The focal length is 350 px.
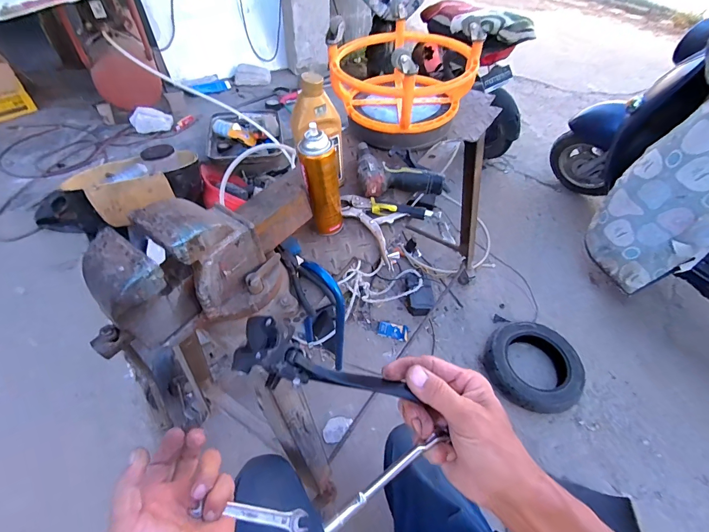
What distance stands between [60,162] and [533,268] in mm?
1843

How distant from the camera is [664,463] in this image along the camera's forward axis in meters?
1.05

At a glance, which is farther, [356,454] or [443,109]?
[356,454]

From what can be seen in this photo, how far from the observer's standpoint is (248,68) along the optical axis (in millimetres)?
1653

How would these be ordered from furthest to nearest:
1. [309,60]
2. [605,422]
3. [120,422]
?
[309,60] → [605,422] → [120,422]

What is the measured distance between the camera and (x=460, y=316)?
134.0 cm

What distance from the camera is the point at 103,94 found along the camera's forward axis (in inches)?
51.49

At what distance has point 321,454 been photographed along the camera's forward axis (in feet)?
2.70

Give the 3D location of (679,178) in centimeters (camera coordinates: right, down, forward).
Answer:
(99.7, -27.0, 107.5)

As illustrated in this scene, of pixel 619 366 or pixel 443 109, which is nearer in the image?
pixel 443 109

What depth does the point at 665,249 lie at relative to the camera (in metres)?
1.17

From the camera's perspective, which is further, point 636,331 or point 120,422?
point 636,331

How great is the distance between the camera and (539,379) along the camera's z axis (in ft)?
3.87

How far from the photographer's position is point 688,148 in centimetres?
103.4

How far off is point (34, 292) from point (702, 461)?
6.589ft

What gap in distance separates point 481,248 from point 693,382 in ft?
2.82

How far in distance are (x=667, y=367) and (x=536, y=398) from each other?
1.878ft

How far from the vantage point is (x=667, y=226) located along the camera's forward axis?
1.13 meters

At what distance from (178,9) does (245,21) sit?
0.931 ft

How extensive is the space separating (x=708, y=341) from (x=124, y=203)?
2.07m

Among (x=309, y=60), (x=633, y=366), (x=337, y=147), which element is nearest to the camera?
(x=337, y=147)

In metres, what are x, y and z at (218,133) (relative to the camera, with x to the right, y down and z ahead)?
(-0.514, -0.500, 1.321)

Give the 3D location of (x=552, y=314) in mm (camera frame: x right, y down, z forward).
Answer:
(750, 182, 1328)
